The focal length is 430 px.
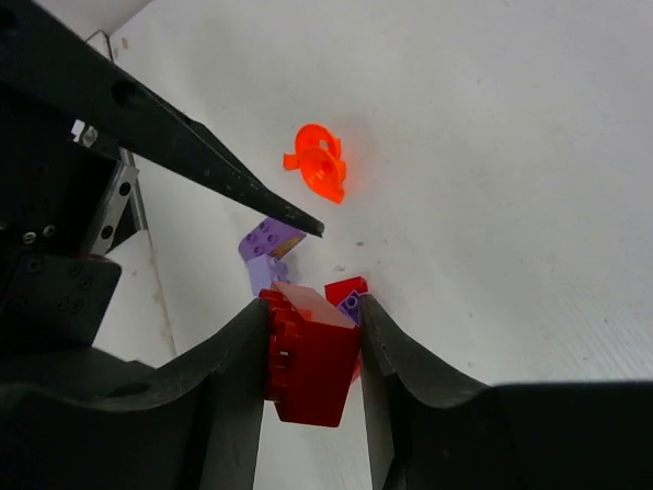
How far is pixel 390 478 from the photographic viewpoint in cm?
7.6

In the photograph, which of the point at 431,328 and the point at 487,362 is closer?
the point at 487,362

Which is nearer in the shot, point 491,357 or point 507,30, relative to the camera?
point 491,357

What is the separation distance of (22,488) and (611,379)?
1.015ft

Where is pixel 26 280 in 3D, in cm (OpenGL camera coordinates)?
(-10.5, -1.2, -15.1)

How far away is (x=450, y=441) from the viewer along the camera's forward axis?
0.156 feet

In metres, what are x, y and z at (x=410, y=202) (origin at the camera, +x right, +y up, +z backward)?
(0.069, 0.035, -0.359)

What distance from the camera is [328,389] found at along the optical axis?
0.419 feet

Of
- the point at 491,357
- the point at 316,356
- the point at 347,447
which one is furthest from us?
the point at 347,447

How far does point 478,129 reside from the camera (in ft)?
1.161

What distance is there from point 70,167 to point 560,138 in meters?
0.321

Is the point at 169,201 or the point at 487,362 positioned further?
the point at 169,201

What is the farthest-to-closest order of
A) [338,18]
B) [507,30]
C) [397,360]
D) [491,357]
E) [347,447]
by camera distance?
[338,18], [507,30], [347,447], [491,357], [397,360]

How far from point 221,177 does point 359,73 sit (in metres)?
0.324

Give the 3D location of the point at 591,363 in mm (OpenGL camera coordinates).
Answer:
(168, -75, -269)

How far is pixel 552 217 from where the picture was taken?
307 millimetres

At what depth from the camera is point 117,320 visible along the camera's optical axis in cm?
45.9

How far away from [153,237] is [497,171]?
357 millimetres

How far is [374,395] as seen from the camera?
4.01 inches

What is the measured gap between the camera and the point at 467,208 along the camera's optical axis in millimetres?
337

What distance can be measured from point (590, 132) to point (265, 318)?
0.300 meters

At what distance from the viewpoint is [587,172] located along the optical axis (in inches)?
12.09

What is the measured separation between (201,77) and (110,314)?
0.300 metres
